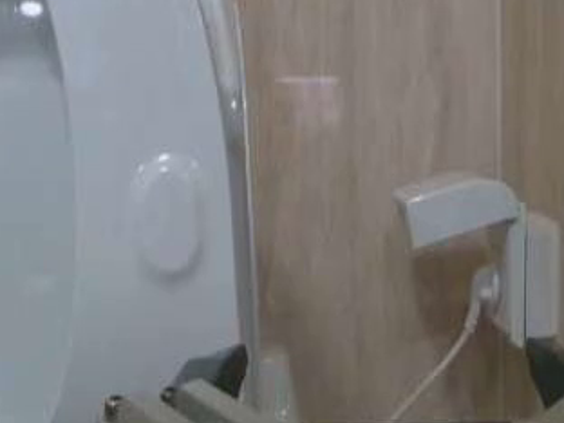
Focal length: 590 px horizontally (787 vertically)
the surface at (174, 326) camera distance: 280 millimeters.
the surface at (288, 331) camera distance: 682 millimeters.
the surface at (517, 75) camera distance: 681 millimeters.
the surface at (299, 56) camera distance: 687 millimeters.
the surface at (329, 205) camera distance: 683 millimeters.
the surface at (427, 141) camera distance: 682 millimeters.
